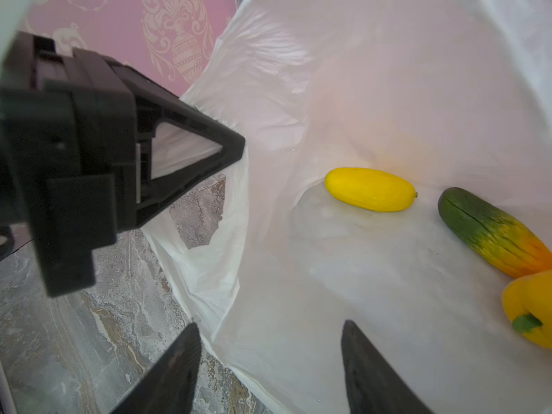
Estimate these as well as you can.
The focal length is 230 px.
Input: Estimate the distance from the camera to the point at (307, 242). Report lengths in inches. Roughly is fine. Say it as you would aloud.
Output: Thirteen inches
Input: Range to the point at (150, 206)? Report lengths in inches. Roughly is fine. Say it as you would aloud.
Output: Five inches
Input: distance camera the point at (216, 378)
Report lengths in inches. Roughly is fine. Say it as you would aloud.
Output: Ten inches
Input: Who is nearer to the camera, the point at (405, 376) or the point at (383, 303)?
Output: The point at (405, 376)
Input: Say which is nearer to the lens: the point at (433, 360) or the point at (184, 127).
Output: The point at (184, 127)
